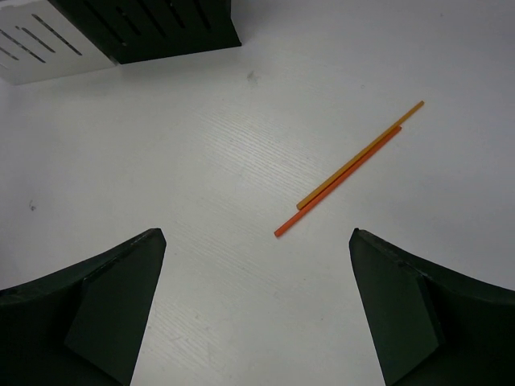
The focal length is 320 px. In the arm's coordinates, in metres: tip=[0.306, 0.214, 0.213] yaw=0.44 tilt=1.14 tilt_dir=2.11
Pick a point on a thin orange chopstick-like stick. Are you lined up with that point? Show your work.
Thin orange chopstick-like stick: pixel (302, 212)
Where the gripper would land, going straight down: (296, 261)
Error right in the image ≈ 0.009 m
Error up in the image ≈ 0.053 m
Image right, in the arm's axes = (cos(yaw), sin(yaw)) = (cos(0.44), sin(0.44)) = (0.905, 0.426)
Image up, in the arm's axes = (-sin(yaw), cos(yaw)) = (-0.426, 0.905)
Move = error right * image right + error up * image up = 0.009 * (0.905, 0.426) + 0.053 * (-0.426, 0.905) = (-0.014, 0.052) m
Goal = tip + move = (0.306, 0.214) + (-0.014, 0.052) = (0.292, 0.266) m
Distance to move = sqrt((-0.014)^2 + 0.052^2) = 0.054 m
Lined up (within 0.02 m)? 0.054 >= 0.02, so no
